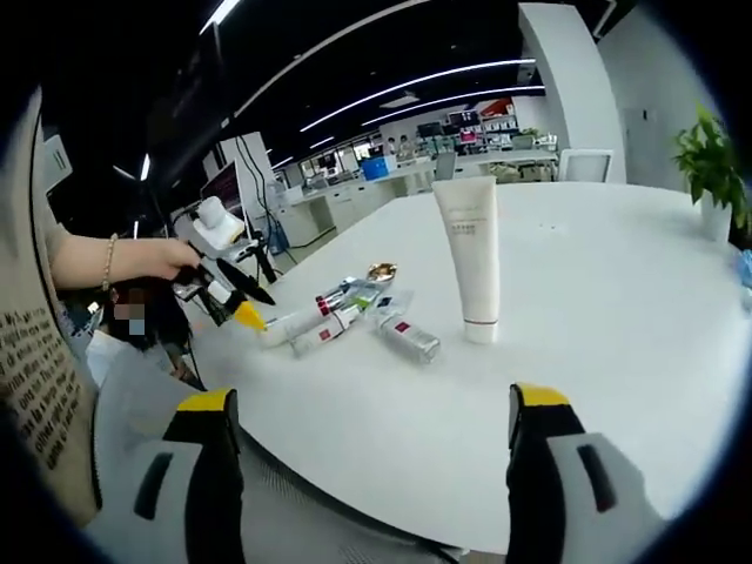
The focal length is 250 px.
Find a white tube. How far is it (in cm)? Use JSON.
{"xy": [465, 200], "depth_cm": 20.7}
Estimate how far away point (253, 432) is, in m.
0.24
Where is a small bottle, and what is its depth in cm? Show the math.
Position in the image: (341, 320)
Edge pixels: (295, 352), (359, 307)
Span in the image = sqrt((359 - 295)^2 + (352 - 307)^2) = 78 px
True span ≈ 12.1 cm
Depth = focal length * true span / span in the image = 250 * 12.1 / 78 = 38.8 cm
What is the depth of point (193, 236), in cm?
28.0
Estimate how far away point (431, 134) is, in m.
4.70
